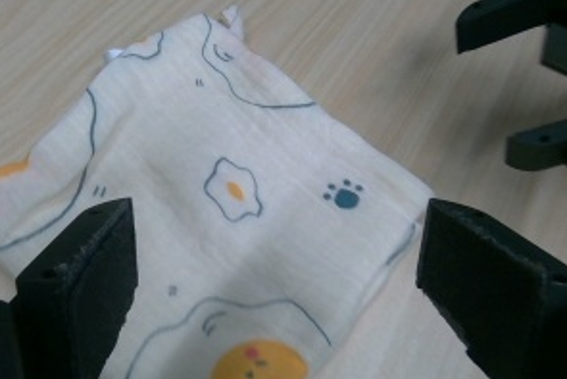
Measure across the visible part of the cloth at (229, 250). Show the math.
Physical size: about 14.6 cm
Edges: (79, 100), (332, 353)
Size in pixels = sqrt((332 - 79)^2 + (353 - 100)^2) = 358 px
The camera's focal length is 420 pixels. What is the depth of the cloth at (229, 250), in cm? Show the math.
Distance from the camera = focal length * physical size / size in pixels = 420 * 14.6 / 358 = 17.1 cm
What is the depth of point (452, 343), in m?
0.177
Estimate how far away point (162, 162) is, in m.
0.183
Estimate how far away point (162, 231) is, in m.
0.176
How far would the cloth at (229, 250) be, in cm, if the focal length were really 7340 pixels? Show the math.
Distance from the camera = focal length * physical size / size in pixels = 7340 * 14.6 / 358 = 299.3 cm
